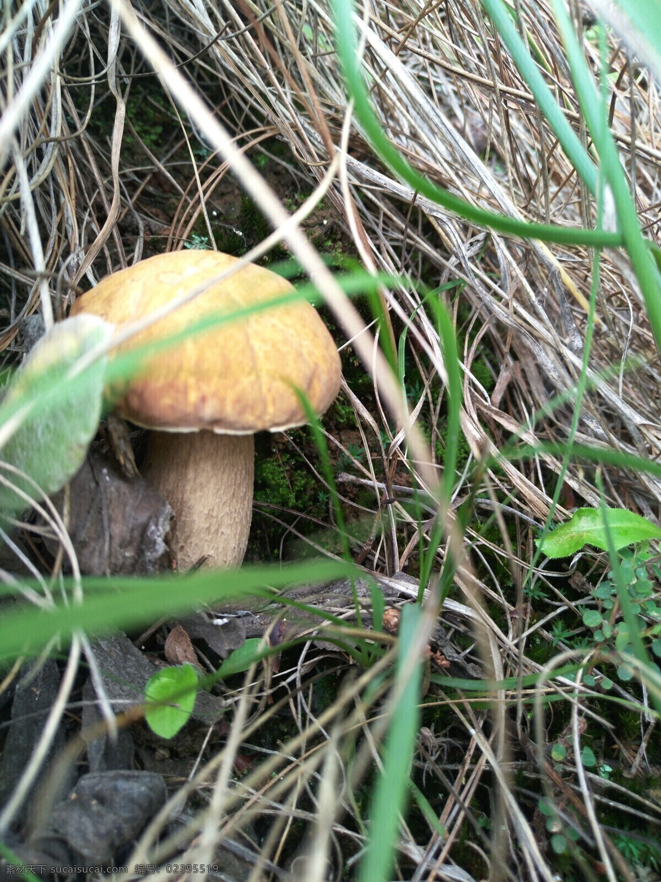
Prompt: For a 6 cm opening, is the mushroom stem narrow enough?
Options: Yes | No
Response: Yes

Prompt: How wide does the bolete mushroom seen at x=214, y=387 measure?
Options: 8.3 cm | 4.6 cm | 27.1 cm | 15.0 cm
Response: 8.3 cm

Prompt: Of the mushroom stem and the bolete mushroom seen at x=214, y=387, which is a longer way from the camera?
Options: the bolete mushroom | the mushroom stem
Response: the mushroom stem

